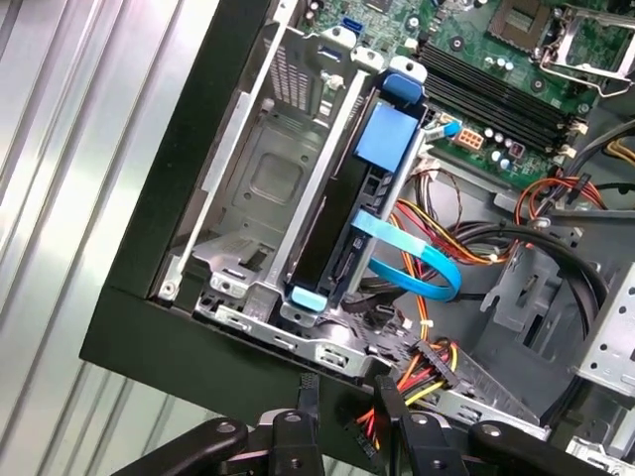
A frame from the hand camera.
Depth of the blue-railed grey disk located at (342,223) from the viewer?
187 mm.
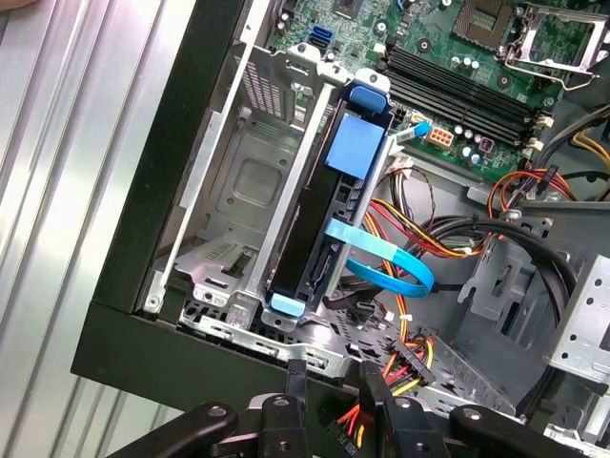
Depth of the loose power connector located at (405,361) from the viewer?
178 mm.
